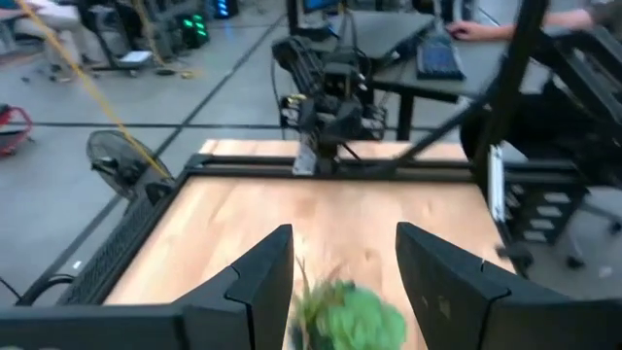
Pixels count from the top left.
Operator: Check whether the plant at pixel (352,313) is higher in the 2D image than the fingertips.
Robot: No.
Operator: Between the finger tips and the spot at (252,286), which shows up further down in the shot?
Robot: The spot at (252,286).
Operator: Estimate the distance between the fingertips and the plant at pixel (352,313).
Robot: 10.6 inches.
